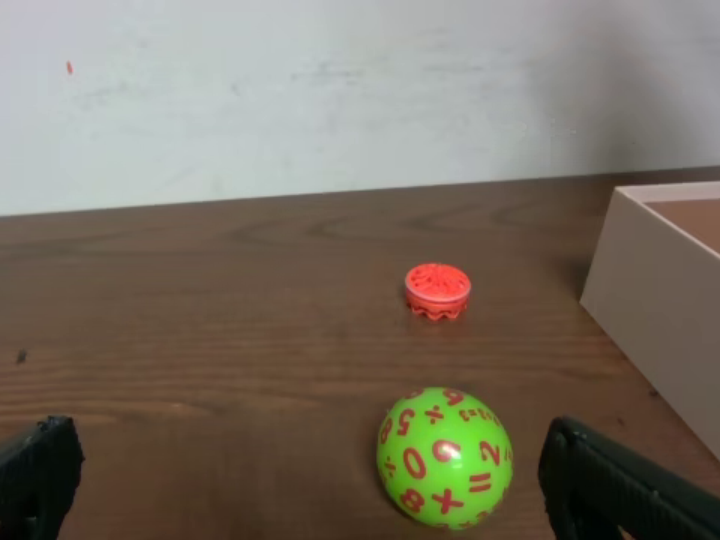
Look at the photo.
Picture a shutter sliding up over the image from the bottom. Which gets covered first: the green ball or the orange disc?

the green ball

After a horizontal flip of this photo, the orange disc would be on which side of the gripper: left or right?

left

From the camera's view, to sweep the green ball away from the gripper, do you sweep to the left?

no

